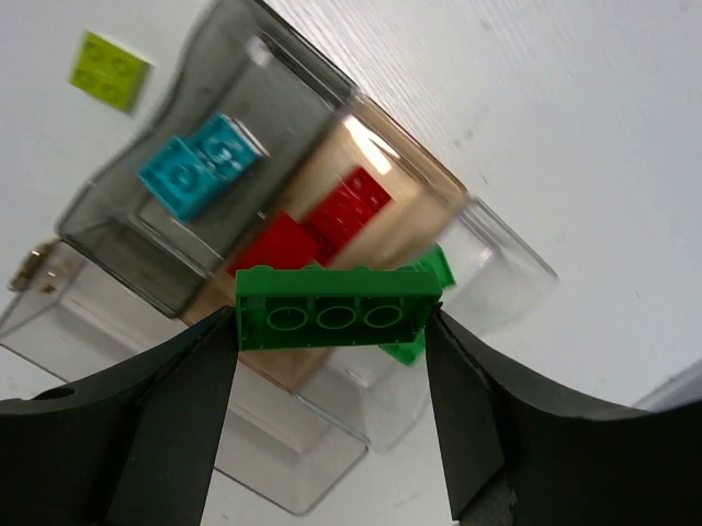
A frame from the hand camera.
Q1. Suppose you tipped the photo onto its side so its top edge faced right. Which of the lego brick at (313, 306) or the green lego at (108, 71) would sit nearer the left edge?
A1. the lego brick

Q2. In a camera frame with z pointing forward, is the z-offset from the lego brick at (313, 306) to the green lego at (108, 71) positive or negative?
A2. positive

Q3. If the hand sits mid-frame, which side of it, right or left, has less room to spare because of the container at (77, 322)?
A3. left

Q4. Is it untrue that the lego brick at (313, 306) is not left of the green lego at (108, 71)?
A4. no

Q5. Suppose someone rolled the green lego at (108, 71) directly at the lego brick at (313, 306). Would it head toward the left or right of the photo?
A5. right

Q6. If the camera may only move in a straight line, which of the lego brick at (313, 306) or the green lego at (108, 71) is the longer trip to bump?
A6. the green lego

